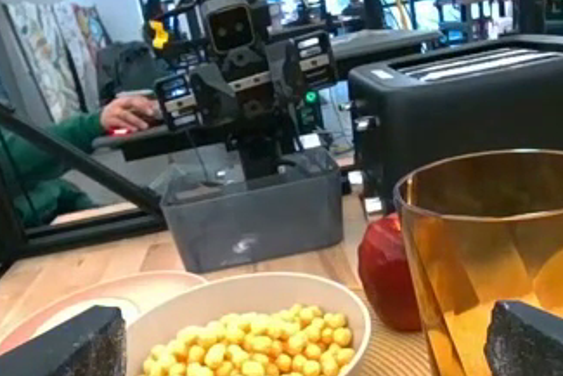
[request] What depth would a depth sensor at the camera report for the black toaster?
[reply] The black toaster sits about 0.475 m away.
[request] Left/right offset of the black toaster with respect to the end effector?
[reply] Roughly 0.211 m right.
